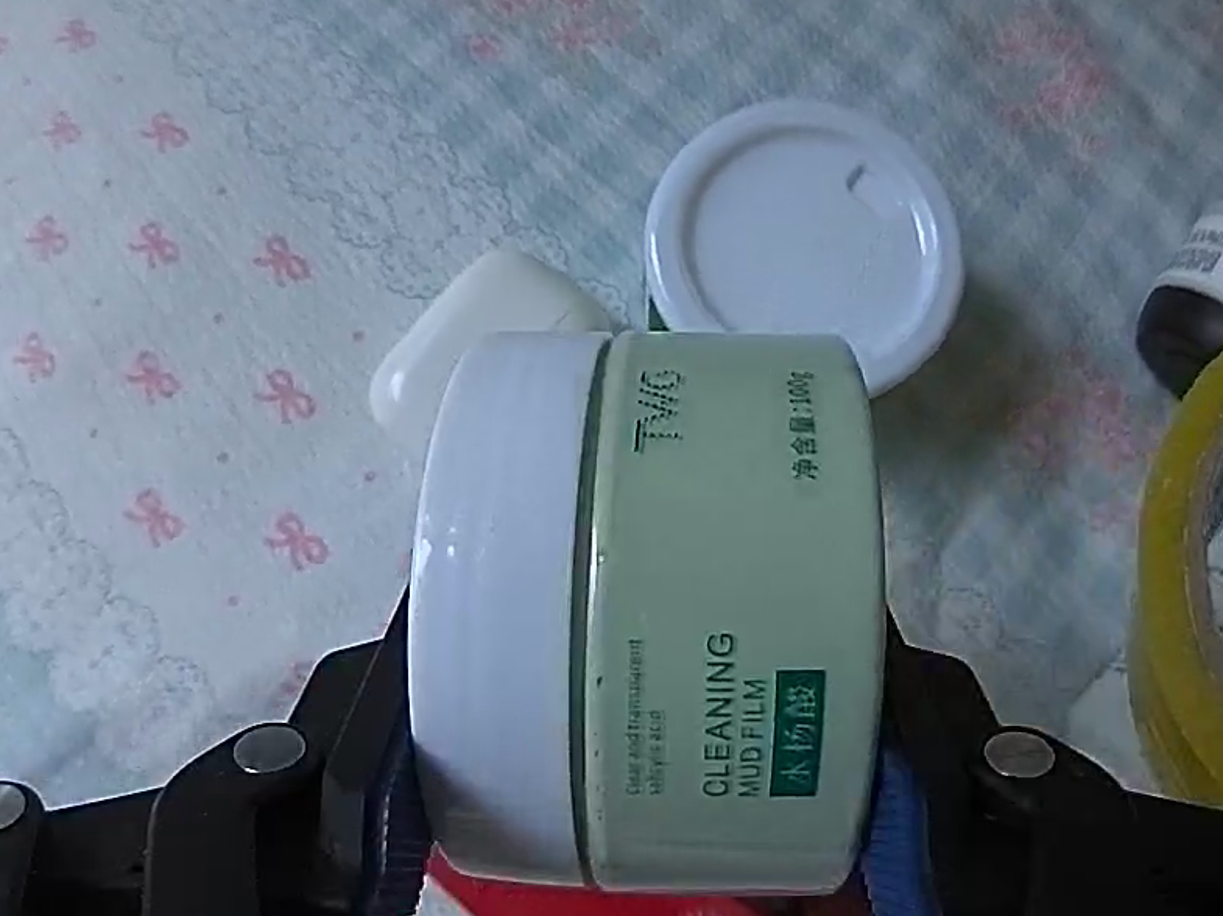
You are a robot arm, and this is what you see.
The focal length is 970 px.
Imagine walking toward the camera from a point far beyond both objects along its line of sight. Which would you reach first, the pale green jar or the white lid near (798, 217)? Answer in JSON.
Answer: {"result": "the white lid"}
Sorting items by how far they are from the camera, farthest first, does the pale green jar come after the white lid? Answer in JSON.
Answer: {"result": "yes"}
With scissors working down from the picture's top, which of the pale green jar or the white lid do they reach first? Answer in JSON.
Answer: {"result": "the white lid"}
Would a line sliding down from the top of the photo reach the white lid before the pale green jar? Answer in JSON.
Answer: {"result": "yes"}
